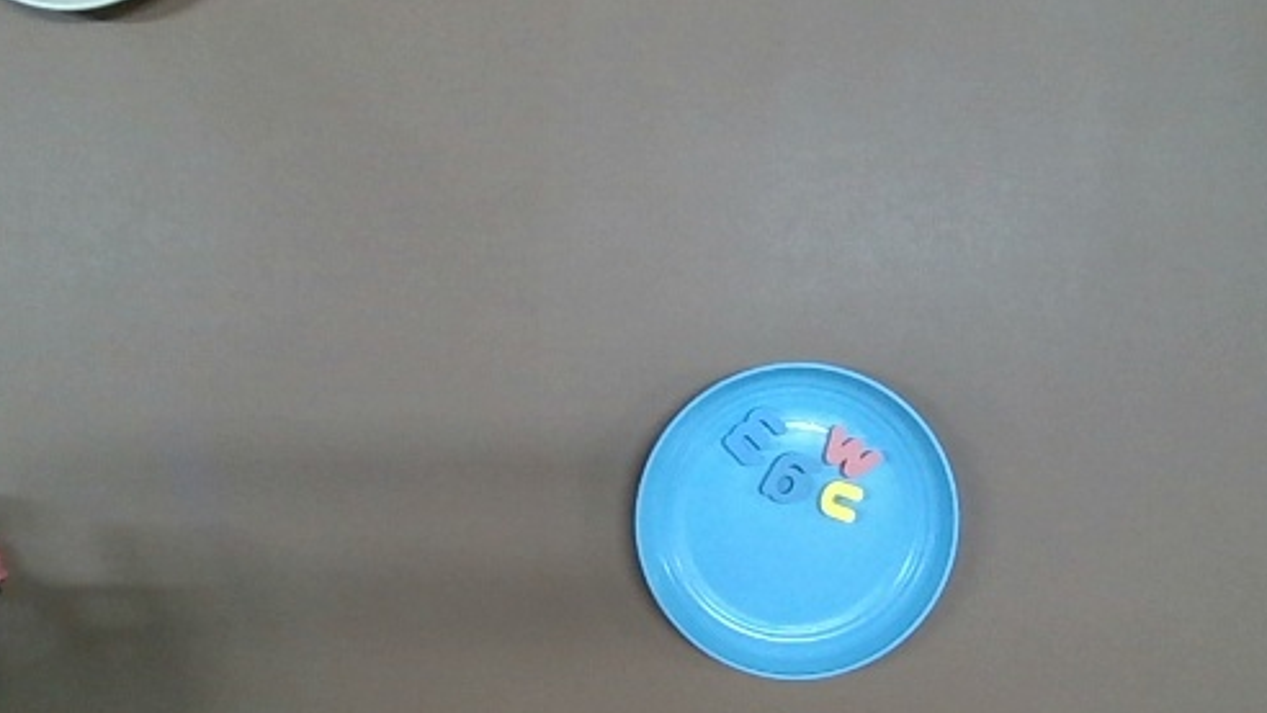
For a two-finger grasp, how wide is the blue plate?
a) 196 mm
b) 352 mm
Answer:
a
